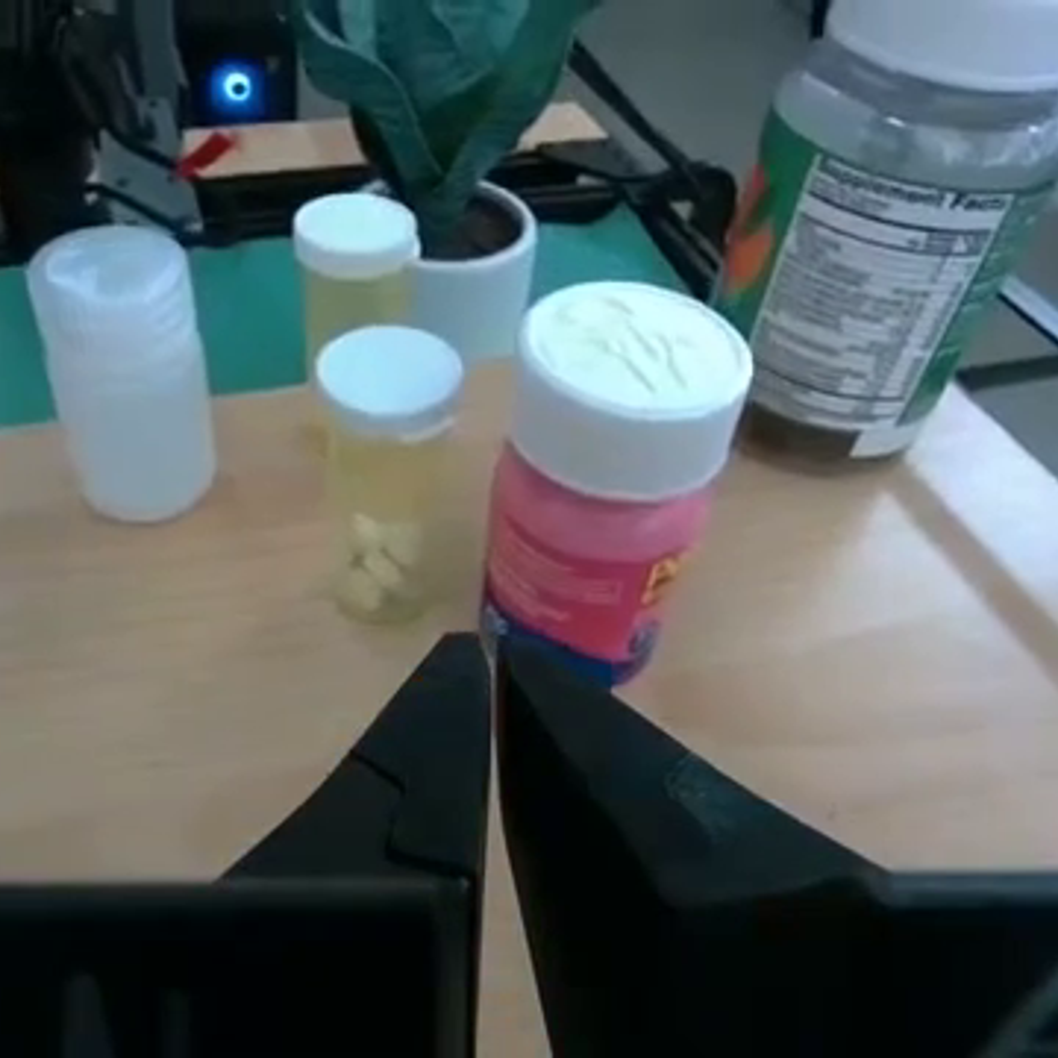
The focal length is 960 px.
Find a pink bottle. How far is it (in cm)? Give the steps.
Position in the image: (636, 357)
Opposite edges: (507, 449), (707, 509)
Size in the image = sqrt((707 - 507)^2 + (509 - 449)^2) = 209 px
Physical size ≈ 3.5 cm
Depth = focal length * physical size / size in the image = 960 * 3.5 / 209 = 16.1 cm
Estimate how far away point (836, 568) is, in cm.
22.6
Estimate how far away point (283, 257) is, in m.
0.563
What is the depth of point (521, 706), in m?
0.089
